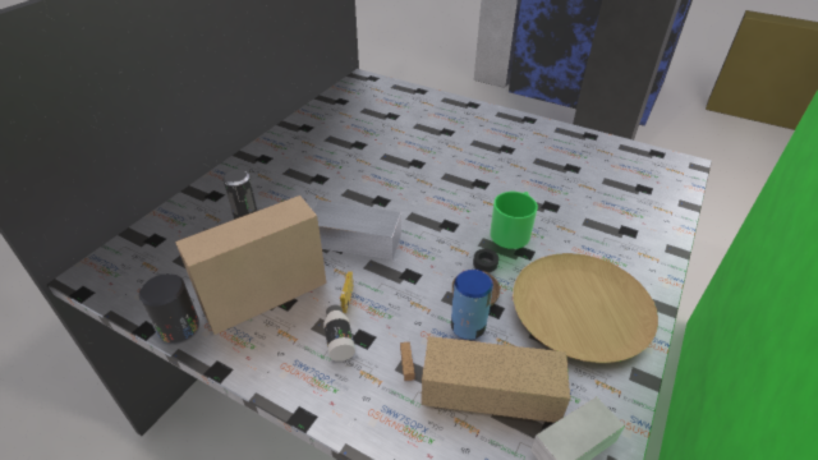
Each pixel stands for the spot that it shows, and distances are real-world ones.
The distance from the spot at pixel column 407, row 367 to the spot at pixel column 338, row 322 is 14.5 cm.
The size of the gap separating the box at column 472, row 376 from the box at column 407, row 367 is 1.6 cm.
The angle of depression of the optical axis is 42°.
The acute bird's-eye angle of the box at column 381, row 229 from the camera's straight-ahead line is 78°.
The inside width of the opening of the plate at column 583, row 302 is 26.4 cm.
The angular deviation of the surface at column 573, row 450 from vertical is 89°.
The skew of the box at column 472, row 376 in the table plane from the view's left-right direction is 8°.
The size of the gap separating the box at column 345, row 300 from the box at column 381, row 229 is 8.9 cm.
